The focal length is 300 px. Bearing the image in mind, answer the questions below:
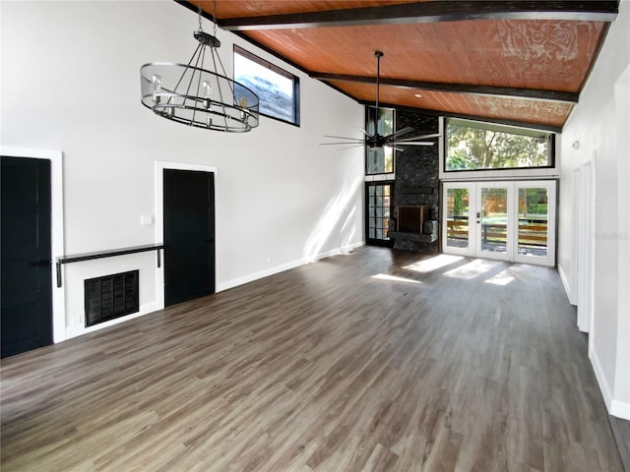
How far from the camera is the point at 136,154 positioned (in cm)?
411

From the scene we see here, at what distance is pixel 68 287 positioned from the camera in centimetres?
355

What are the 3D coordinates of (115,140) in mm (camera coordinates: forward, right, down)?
(3879, -2565, -1235)

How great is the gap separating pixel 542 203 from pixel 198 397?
27.2ft

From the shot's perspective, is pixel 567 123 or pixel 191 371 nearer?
pixel 191 371

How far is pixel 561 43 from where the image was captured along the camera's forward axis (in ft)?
10.4

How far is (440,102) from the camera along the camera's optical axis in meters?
7.19

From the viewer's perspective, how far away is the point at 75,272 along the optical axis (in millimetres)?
3609

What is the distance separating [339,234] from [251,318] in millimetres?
5132

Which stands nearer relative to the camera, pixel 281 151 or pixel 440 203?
pixel 281 151

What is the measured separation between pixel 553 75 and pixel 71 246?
6.39m

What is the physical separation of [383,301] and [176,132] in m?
4.13

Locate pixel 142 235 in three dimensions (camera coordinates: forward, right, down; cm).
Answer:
(424, -243, -1)

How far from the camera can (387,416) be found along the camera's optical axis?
2.24 meters

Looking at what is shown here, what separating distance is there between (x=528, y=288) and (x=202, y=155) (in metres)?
6.13

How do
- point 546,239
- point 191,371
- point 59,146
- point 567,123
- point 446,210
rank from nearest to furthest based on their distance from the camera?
point 191,371, point 59,146, point 567,123, point 546,239, point 446,210

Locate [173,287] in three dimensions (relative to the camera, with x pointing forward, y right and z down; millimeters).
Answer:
(4668, -2187, 800)

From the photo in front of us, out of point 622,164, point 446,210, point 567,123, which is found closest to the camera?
point 622,164

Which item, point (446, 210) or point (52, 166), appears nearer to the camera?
point (52, 166)

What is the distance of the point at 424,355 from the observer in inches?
124

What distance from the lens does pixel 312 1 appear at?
4.11 meters

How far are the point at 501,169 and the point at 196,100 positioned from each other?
7933 millimetres

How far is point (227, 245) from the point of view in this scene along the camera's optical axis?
548 centimetres
